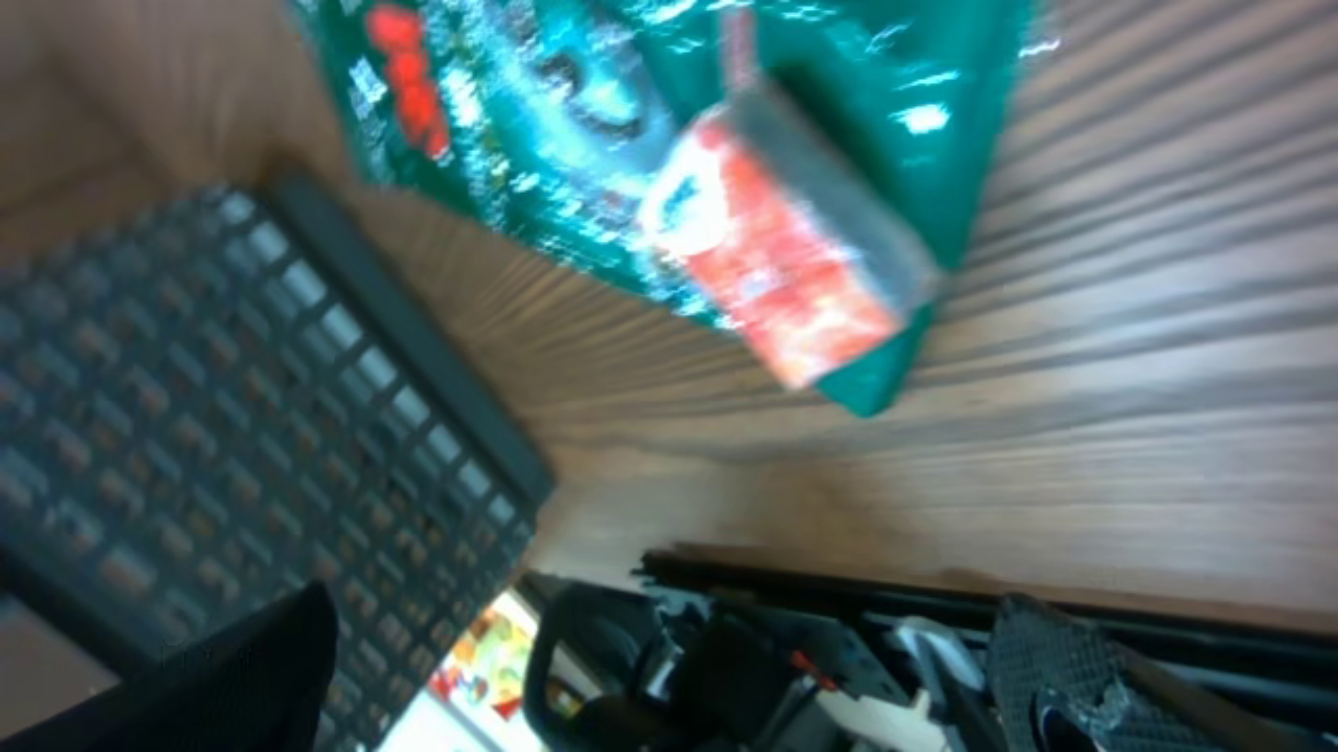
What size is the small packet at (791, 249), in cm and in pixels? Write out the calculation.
True size ~ 7.3 cm
Edges: (683, 133), (880, 344)
Apparent size = sqrt((880 - 683)**2 + (344 - 133)**2) = 289 px
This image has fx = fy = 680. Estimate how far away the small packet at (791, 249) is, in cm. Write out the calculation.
Distance from the camera = focal length * true size / apparent size = 680 * 7.3 / 289 = 17.2 cm
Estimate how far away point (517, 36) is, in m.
0.222
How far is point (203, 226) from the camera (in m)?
0.422
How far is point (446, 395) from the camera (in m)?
0.504
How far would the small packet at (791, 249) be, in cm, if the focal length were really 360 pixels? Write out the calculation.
Distance from the camera = focal length * true size / apparent size = 360 * 7.3 / 289 = 9.1 cm
